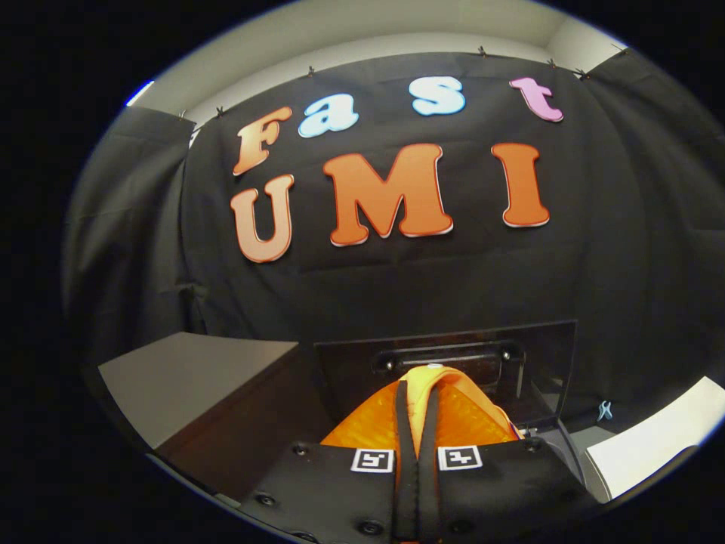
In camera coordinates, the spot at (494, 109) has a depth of 22.2 in.
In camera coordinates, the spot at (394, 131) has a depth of 26.2 in.
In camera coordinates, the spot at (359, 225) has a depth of 28.4 in.
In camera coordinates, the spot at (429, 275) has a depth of 27.2 in.
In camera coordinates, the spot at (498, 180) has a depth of 23.7 in.
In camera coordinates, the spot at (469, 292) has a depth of 26.2 in.
